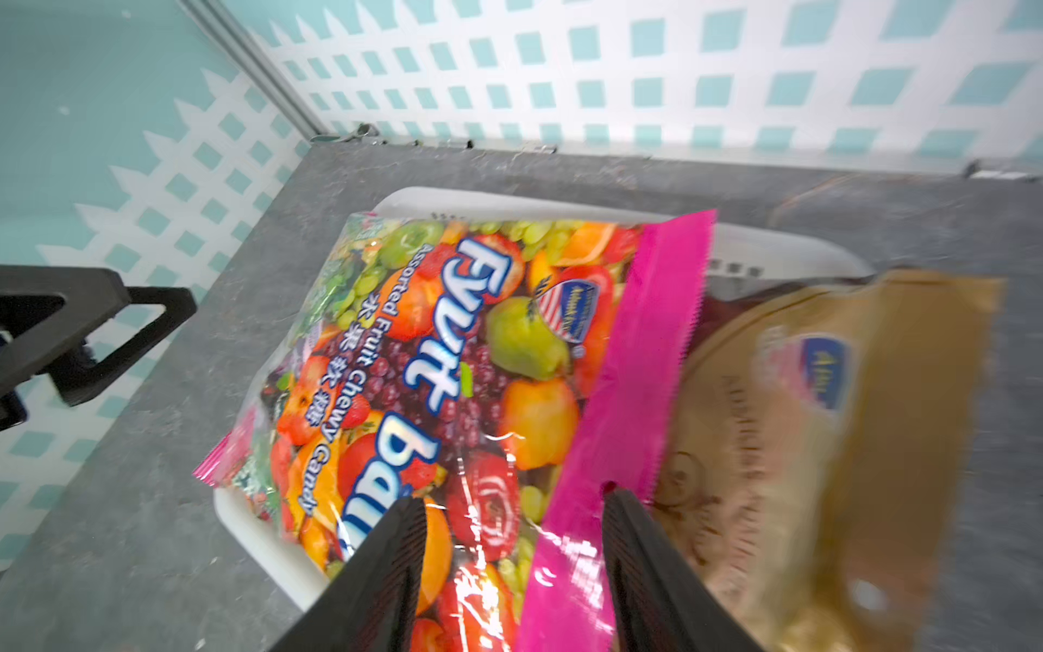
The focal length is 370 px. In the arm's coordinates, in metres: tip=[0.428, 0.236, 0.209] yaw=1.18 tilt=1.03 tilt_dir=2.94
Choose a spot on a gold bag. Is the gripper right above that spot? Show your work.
Gold bag: pixel (819, 423)
Going straight down, the gripper lands at: (561, 533)
Gap right in the picture ~ 0.100 m
Gap up in the picture ~ 0.034 m
Picture right, in the arm's axes = (cos(yaw), sin(yaw)) = (cos(1.18), sin(1.18)) = (0.381, 0.925)
Picture up, in the arm's axes = (-sin(yaw), cos(yaw)) = (-0.925, 0.381)
Move = gap right * picture right + gap up * picture up = 0.100 * (0.381, 0.925) + 0.034 * (-0.925, 0.381) = (0.007, 0.105) m
Target = tip + move = (0.428, 0.236) + (0.007, 0.105) = (0.435, 0.341) m
Length of the move = sqrt(0.007**2 + 0.105**2) = 0.105 m
Lined up (within 0.02 m)? 0.105 >= 0.02, so no
